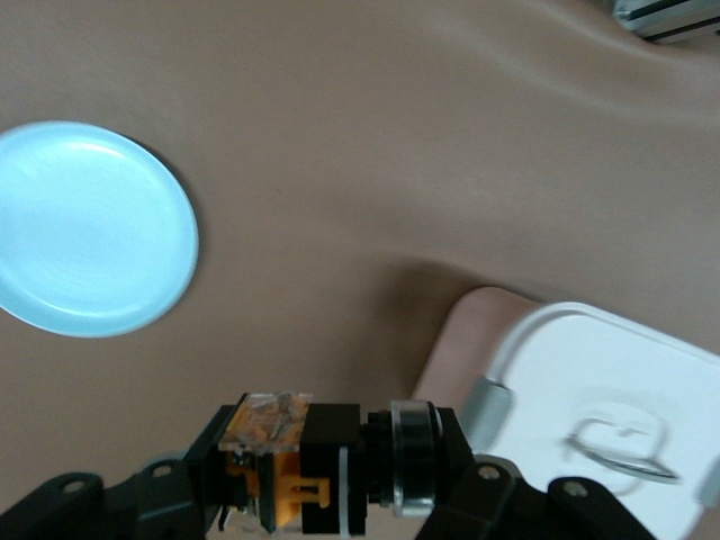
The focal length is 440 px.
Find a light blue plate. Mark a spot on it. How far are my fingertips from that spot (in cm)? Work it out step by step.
Where the fingertips would meet: pixel (336, 439), depth ~ 16.4 cm
Light blue plate: pixel (98, 227), depth ~ 38.5 cm
Forward = object depth - fingertip depth = 38.5 - 16.4 = 22.1 cm
Right of the fingertips ~ -22.5 cm
Down from the fingertips ~ -10.4 cm
Total distance = sqrt(forward**2 + right**2 + down**2) = sqrt(22.1**2 + (-22.5)**2 + (-10.4)**2) = 33.2 cm
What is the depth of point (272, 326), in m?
0.456
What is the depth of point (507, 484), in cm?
10.8
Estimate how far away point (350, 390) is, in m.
0.499
